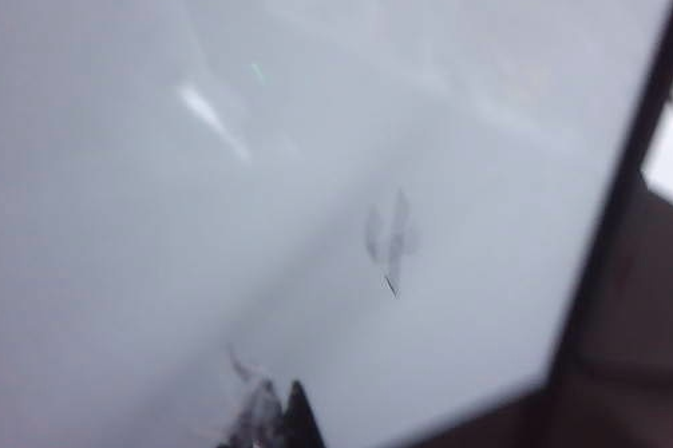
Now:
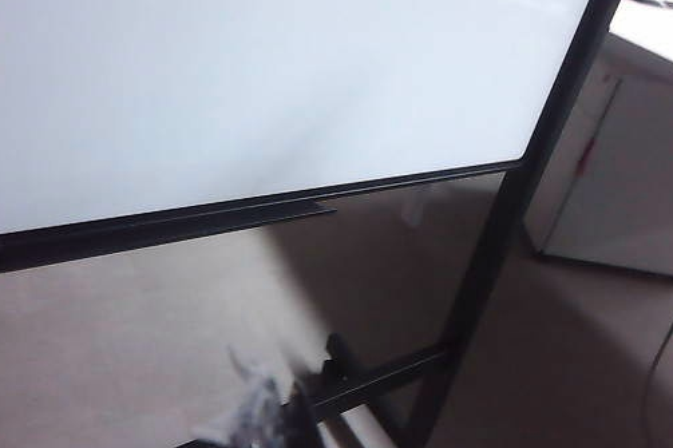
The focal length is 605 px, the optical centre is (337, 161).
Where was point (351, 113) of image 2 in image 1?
[360, 402]
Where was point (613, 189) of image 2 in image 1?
[655, 299]
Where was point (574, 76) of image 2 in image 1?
[583, 305]
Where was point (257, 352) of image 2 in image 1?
out of view
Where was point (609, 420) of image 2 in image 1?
out of view
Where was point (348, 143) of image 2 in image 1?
[361, 425]
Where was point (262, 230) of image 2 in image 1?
hidden
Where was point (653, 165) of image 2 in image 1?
out of view
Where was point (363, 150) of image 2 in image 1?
[376, 424]
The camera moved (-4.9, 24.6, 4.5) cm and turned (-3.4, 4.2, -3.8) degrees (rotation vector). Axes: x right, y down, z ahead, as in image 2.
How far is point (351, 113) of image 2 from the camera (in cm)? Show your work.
Match in image 1: (360, 402)
Lens distortion: small
Corrected for the turn = (360, 402) rotated by (3.4, -4.2, 3.8) degrees = (301, 361)
Disparity in y = 361 - 113 = 248 px
Pixels from centre = 361 - 161 = 200 px
Depth = (focal length × move down - pixels from centre × move ahead) / disparity = (605 × 24.6 - 200 × 4.5) / 248 = (14883 - 900) / 248 = 13983 / 248 = 56.4 cm
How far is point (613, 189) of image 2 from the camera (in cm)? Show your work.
Match in image 1: (655, 299)
Lens distortion: small
Corrected for the turn = (655, 299) rotated by (3.4, -4.2, 3.8) degrees = (589, 276)
Disparity in y = 276 - 189 = 87 px
Pixels from centre = 276 - 161 = 115 px
Depth = (focal length × move down - pixels from centre × move ahead) / disparity = (605 × 24.6 - 115 × 4.5) / 87 = (14883 - 517.5) / 87 = 14365.5 / 87 = 165.1 cm
